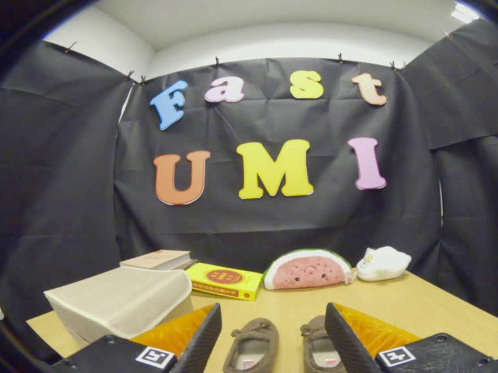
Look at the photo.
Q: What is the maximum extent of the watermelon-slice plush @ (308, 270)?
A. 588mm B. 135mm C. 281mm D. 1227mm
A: C
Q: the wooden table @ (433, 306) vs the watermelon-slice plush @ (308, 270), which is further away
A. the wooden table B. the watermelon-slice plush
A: B
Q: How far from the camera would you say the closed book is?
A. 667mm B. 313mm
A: A
